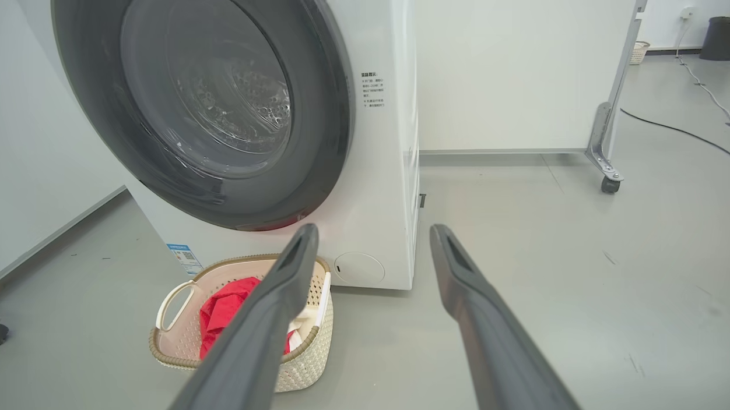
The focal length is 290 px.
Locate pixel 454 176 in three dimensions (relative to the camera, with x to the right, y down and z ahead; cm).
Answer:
(32.3, -10.6, 105.3)

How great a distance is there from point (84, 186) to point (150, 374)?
2.707ft

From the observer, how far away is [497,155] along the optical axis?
3.770 ft

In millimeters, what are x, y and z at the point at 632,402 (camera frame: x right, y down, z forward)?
(412, 303, 395)

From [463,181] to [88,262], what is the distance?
1262 mm

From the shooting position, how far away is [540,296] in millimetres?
584

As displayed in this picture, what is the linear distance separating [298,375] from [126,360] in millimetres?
417

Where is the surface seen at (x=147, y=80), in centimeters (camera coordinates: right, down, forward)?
(-35.6, -20.5, 46.8)

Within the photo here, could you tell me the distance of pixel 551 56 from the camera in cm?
82.3

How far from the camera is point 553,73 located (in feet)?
2.770

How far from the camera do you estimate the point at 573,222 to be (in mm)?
768

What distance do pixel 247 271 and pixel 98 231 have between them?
86.9cm

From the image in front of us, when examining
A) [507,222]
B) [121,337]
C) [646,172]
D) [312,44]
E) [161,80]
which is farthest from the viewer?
[646,172]

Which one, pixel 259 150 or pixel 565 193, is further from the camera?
pixel 565 193

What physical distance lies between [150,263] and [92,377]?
13.98 inches

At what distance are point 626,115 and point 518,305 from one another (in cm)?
133.8

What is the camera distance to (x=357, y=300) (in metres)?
0.630

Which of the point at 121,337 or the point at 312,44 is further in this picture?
the point at 121,337

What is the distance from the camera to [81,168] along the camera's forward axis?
96.6 centimetres

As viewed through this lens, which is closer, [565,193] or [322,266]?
[322,266]

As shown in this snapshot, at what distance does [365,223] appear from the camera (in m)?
0.515

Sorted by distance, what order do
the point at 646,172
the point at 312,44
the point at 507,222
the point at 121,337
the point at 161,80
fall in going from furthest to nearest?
the point at 646,172, the point at 507,222, the point at 121,337, the point at 161,80, the point at 312,44

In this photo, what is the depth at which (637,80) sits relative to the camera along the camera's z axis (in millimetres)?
1792
